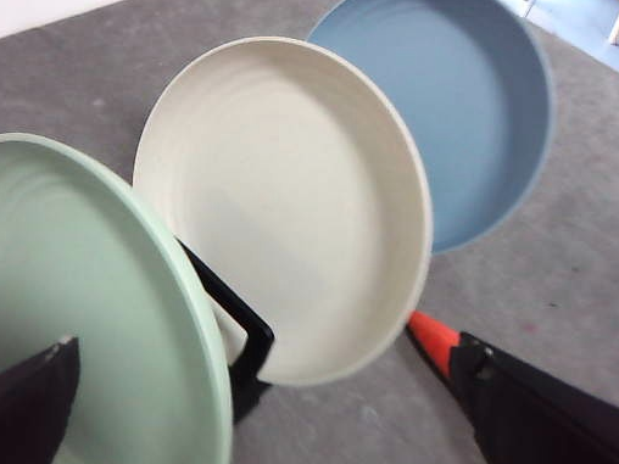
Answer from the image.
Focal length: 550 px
Cutting the print down the middle and keeping only the left piece, would you still have most of the blue plate near column 456, row 61?
A: no
B: yes
A

If you stood opposite the camera facing the lens, which side is the green plate near column 46, row 247 on, left or right?
A: right
B: left
A

